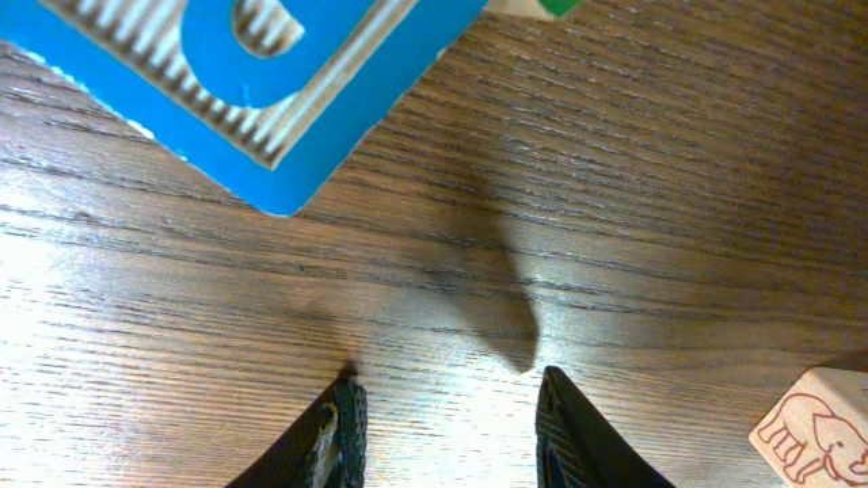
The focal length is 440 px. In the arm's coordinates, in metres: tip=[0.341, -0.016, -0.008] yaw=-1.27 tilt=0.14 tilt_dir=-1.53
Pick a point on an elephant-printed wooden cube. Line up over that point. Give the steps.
Elephant-printed wooden cube: pixel (809, 438)
Where the gripper would land: (427, 384)
Offset right in the picture ≈ 0.100 m
Offset up in the picture ≈ -0.024 m
Picture right, in the arm's axes = (cos(yaw), sin(yaw)) = (cos(-1.27), sin(-1.27)) = (0.296, -0.955)
Picture up, in the arm's axes = (-sin(yaw), cos(yaw)) = (0.955, 0.296)
Move = offset right · picture right + offset up · picture up = 0.100 · (0.296, -0.955) + (-0.024) · (0.955, 0.296) = (0.007, -0.103) m
New position = tip + move = (0.341, -0.016) + (0.007, -0.103) = (0.348, -0.119) m
Distance to move = √(0.007² + (-0.103)²) = 0.103 m
Lined up before the move (within 0.02 m)? 0.103 ≥ 0.02, so no
